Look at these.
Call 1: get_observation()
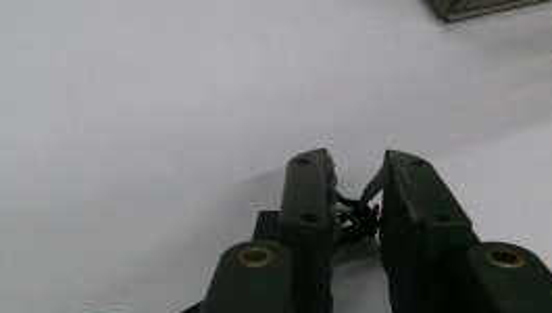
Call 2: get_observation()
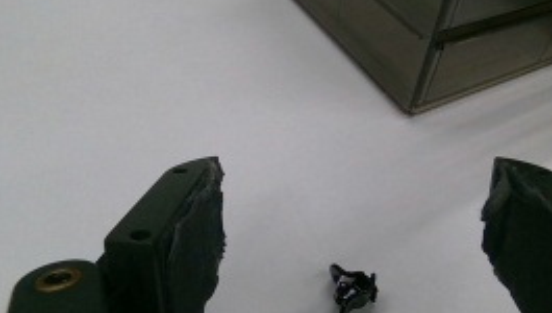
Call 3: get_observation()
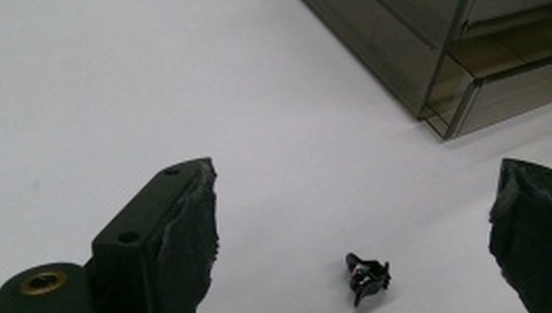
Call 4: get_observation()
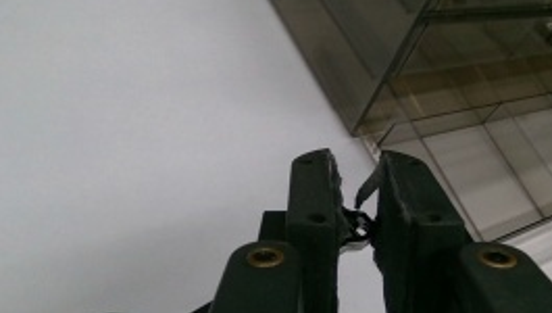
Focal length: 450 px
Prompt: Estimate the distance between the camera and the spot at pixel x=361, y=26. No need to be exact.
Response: 190 millimeters

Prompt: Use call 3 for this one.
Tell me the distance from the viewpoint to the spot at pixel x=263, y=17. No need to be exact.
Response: 243 millimeters

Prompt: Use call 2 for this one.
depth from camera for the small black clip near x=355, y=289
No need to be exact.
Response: 123 millimeters

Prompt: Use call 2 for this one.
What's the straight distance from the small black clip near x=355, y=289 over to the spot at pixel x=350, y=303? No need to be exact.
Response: 4 millimeters

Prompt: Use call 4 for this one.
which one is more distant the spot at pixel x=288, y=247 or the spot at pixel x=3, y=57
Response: the spot at pixel x=3, y=57

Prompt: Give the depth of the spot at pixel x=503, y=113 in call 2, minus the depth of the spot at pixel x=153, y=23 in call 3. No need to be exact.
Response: -46 millimeters

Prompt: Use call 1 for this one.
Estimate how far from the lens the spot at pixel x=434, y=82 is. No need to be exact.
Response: 137 millimeters

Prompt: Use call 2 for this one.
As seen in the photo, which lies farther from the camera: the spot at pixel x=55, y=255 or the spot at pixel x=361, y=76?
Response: the spot at pixel x=361, y=76

